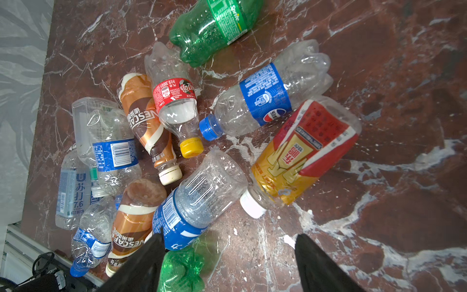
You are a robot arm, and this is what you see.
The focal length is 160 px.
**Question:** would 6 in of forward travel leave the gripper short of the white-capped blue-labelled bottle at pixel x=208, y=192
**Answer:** No.

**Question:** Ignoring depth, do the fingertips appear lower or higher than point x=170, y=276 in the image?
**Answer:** In the image, the fingertips appear higher than point x=170, y=276.

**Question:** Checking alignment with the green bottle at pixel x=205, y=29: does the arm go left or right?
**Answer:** From what I can see, left.

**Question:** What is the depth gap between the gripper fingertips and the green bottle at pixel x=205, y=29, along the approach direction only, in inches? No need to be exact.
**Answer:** 7 in more.

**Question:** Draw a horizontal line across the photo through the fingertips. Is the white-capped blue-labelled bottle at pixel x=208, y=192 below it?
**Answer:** No.

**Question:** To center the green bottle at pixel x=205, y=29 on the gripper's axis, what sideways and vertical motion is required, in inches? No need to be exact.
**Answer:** Shift 1 in left and 5 in up.

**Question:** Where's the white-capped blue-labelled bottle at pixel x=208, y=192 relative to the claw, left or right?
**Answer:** Left, I think.

